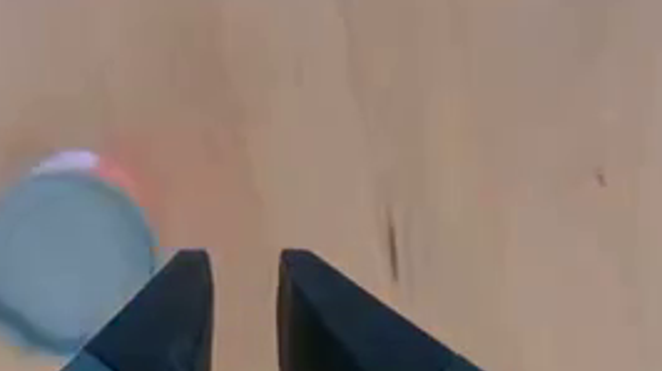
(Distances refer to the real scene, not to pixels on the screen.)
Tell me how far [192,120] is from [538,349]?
176mm

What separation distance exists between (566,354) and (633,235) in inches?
2.26

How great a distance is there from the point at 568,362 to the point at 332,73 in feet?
0.53

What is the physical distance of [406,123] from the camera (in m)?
0.34

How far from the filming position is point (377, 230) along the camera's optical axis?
34.2 cm

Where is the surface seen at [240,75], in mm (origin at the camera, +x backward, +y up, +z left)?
(-319, 44, 37)

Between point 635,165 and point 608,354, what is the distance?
81 mm

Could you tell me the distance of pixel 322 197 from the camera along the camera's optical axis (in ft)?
1.10

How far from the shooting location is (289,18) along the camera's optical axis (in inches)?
12.57

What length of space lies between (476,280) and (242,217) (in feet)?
0.33

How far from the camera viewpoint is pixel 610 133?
14.12 inches

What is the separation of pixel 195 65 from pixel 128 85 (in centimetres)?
2.8

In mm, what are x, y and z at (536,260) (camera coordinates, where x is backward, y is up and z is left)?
(-361, -30, -82)

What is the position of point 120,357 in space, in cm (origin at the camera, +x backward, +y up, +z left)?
(-7.1, -1.6, 1.9)

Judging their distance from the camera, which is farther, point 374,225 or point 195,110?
point 374,225

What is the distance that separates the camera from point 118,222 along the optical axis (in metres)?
0.26

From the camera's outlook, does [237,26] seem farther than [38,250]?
Yes

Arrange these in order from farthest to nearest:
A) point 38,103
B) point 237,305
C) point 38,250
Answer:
point 237,305 > point 38,103 > point 38,250

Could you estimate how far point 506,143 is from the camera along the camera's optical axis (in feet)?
1.14

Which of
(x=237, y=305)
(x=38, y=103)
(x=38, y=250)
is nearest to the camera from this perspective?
(x=38, y=250)

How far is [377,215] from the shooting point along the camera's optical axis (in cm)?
34.1

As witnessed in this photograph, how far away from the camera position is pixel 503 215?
0.35 m

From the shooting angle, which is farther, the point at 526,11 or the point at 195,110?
the point at 526,11
